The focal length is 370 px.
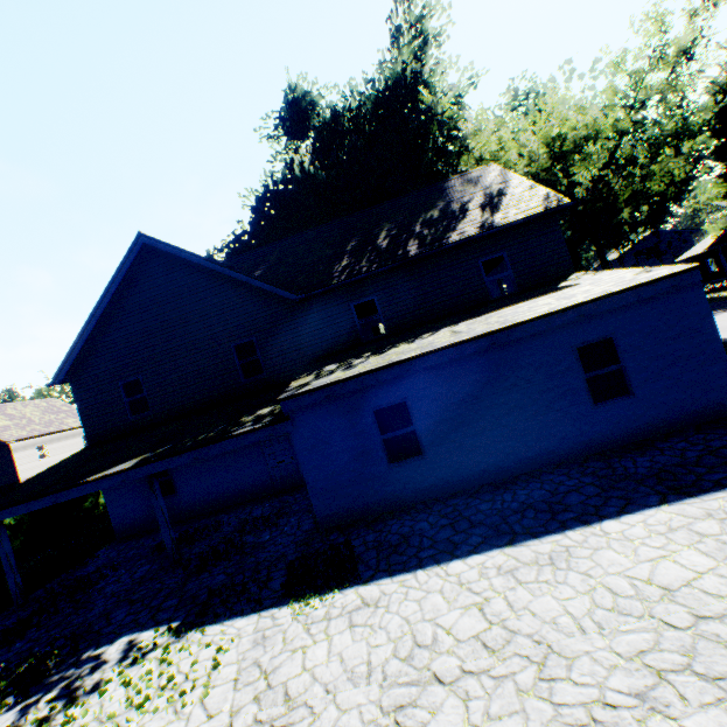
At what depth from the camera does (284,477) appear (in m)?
14.6

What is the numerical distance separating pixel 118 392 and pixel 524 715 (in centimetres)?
1652

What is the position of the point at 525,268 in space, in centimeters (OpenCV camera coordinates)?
(592, -348, 1371)

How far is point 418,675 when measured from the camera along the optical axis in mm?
4308

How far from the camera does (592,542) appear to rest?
5.67 metres

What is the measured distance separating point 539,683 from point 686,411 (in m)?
7.71

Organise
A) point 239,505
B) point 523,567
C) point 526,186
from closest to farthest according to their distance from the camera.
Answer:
point 523,567 < point 239,505 < point 526,186

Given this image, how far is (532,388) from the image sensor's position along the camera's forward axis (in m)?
8.92

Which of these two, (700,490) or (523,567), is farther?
(700,490)

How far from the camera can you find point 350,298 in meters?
14.3

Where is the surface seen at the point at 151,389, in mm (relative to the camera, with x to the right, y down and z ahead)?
(-8627, 1014, 15038)

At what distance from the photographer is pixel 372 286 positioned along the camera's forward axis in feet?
46.6

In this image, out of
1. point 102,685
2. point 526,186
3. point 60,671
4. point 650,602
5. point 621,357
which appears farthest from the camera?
point 526,186

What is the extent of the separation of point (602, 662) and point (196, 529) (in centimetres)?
1254

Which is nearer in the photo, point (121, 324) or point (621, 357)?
point (621, 357)

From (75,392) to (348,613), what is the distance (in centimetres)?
1533

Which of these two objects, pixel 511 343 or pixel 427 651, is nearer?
pixel 427 651

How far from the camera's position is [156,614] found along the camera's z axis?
25.3 feet

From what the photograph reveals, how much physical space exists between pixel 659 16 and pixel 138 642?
30.8 metres

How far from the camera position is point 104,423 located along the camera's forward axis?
15.2 meters

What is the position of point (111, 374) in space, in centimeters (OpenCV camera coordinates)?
(-1035, 40, 1518)

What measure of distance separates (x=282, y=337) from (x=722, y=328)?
21475mm

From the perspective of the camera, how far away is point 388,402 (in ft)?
30.2
